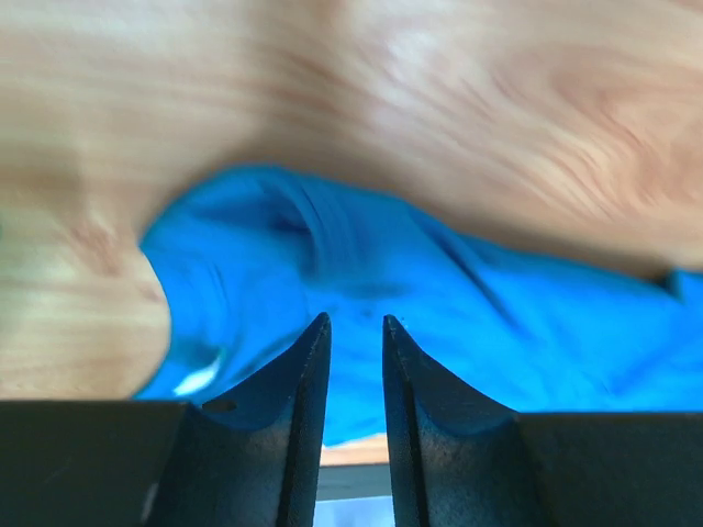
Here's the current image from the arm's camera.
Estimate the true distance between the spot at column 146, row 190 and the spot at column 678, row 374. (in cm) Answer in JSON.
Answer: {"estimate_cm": 30}
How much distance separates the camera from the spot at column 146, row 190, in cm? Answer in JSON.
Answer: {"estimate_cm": 13}
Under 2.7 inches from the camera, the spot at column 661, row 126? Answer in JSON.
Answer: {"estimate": false}
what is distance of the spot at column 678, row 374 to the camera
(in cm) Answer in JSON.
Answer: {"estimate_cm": 26}
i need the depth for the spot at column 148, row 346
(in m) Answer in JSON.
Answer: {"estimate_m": 0.20}
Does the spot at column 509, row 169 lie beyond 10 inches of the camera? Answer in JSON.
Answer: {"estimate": false}
